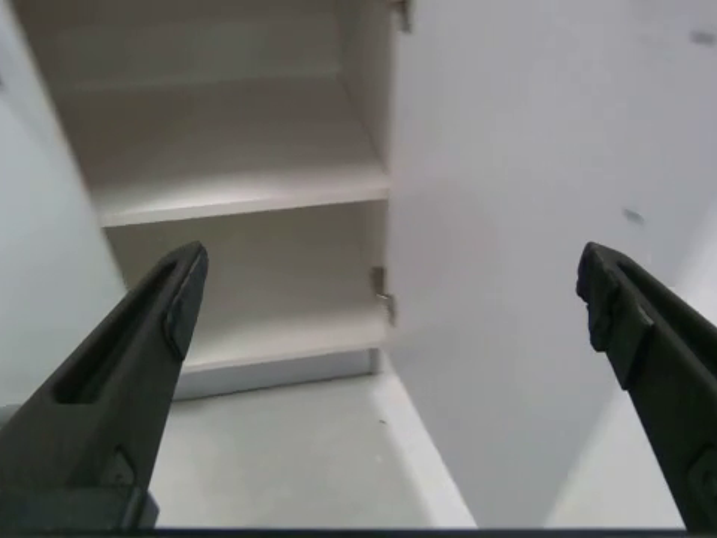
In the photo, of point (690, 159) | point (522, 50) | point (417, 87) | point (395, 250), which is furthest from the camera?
point (395, 250)

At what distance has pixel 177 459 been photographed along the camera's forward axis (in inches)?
30.80

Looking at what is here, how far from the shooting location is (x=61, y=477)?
62mm

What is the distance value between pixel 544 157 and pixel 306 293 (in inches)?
23.27

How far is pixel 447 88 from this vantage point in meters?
0.444

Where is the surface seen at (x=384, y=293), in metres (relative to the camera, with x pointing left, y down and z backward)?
(-0.038, 0.039, -0.746)

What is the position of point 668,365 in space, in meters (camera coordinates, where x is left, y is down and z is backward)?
(-0.057, 0.018, -0.088)

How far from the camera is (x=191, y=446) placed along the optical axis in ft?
2.622

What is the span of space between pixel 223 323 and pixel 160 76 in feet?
1.579

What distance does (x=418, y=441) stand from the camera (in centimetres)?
79.2

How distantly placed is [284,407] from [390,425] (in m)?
0.188

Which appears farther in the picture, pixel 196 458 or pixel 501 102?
pixel 196 458

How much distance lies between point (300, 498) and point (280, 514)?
0.037m

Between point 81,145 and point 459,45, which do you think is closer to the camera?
point 459,45

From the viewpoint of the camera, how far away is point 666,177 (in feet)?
0.791

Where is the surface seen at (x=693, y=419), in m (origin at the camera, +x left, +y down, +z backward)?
(-0.056, 0.025, -0.080)

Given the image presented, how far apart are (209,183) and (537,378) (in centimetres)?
47.2

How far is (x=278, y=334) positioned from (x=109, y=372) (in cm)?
73.4

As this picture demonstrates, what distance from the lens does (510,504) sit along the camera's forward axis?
48.1cm

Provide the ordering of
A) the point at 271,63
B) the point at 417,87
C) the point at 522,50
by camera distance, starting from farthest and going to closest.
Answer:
1. the point at 271,63
2. the point at 417,87
3. the point at 522,50

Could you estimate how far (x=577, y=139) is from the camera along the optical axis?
0.297 m

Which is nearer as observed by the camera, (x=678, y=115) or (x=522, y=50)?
(x=678, y=115)

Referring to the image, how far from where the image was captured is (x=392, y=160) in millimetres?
616
